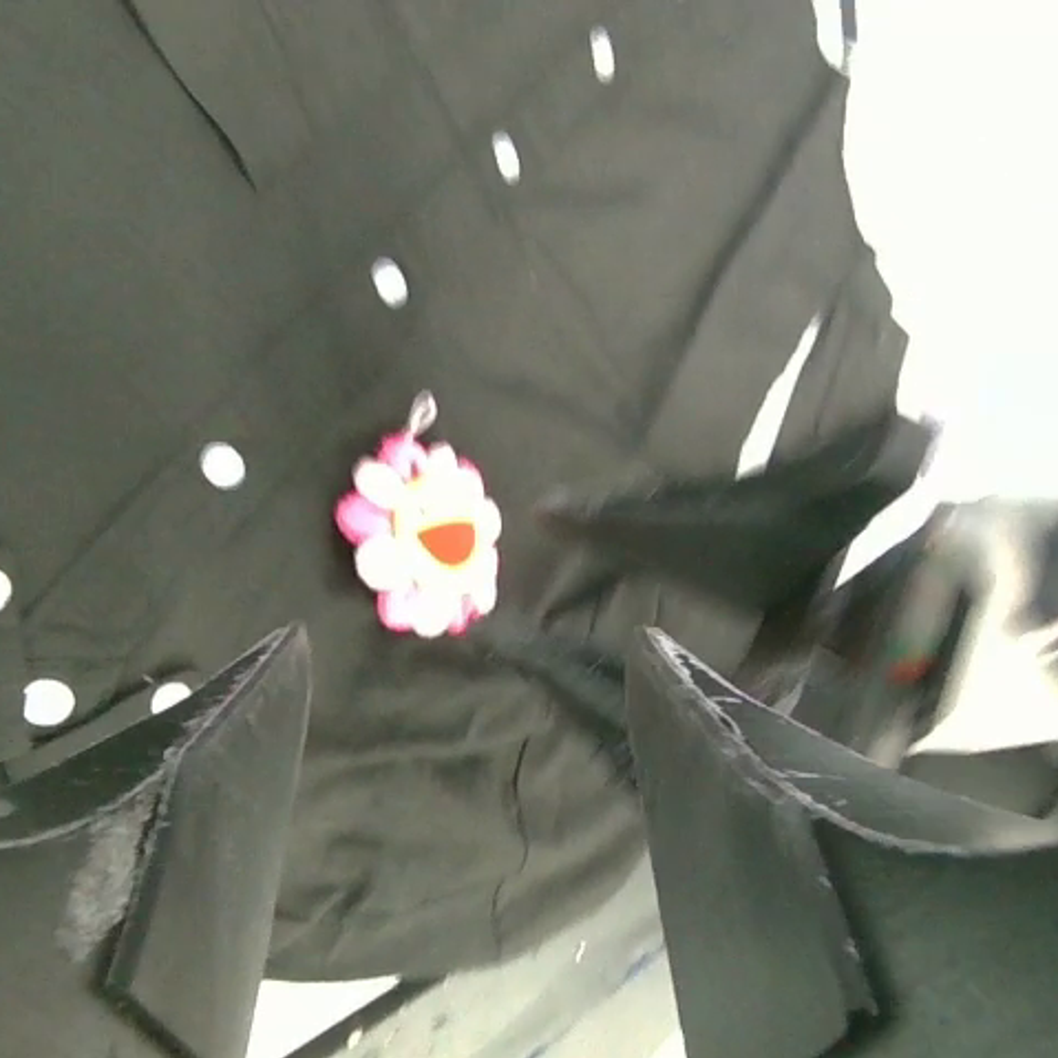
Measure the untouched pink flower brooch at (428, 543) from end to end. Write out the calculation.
Physical size ≈ 7.3 cm
Opposite edges: (380, 445), (469, 625)
Apparent size = √((469 − 380)² + (625 − 445)²) = 201 px
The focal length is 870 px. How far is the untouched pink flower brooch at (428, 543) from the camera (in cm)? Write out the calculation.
Depth = focal length × physical size / apparent size = 870 × 7.3 / 201 = 31.6 cm
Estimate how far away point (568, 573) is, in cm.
36.3
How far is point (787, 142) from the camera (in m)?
0.502
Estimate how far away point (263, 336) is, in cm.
25.9
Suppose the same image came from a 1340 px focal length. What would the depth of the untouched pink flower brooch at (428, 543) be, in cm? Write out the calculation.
Depth = focal length × physical size / apparent size = 1340 × 7.3 / 201 = 48.7 cm
